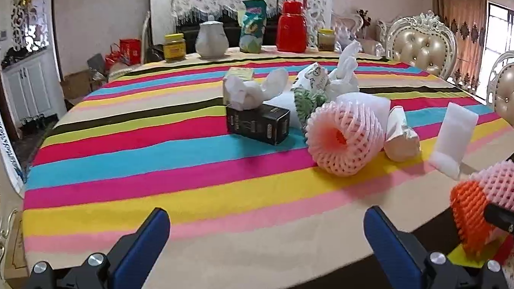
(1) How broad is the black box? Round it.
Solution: ~5 cm
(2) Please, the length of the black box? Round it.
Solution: ~9 cm
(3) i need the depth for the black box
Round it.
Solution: ~30 cm
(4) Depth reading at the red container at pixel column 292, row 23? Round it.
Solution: ~91 cm
